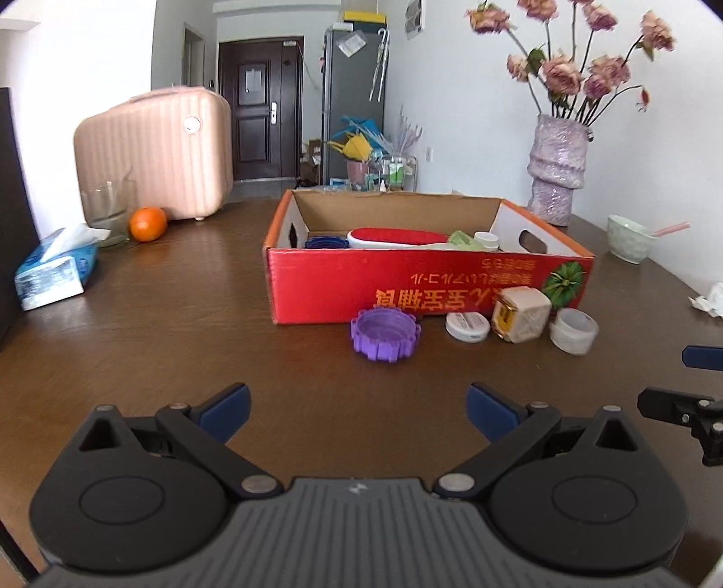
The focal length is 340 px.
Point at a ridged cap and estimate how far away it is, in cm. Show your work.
Position in the image: (385, 334)
Edge pixels: (350, 331), (418, 337)
Apparent size = √((418 - 350)² + (337 - 331)²) = 68 px
True size ≈ 5.3 cm
Distance = focal length · true size / apparent size = 340 · 5.3 / 68 = 26.5 cm
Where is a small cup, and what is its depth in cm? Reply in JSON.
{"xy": [575, 330], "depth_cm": 26.1}
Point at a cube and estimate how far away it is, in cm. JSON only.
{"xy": [521, 315], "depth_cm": 26.8}
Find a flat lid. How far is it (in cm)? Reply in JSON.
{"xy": [467, 327], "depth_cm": 28.8}
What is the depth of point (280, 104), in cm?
400.8
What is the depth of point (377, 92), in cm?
266.4
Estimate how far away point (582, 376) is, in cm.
24.4
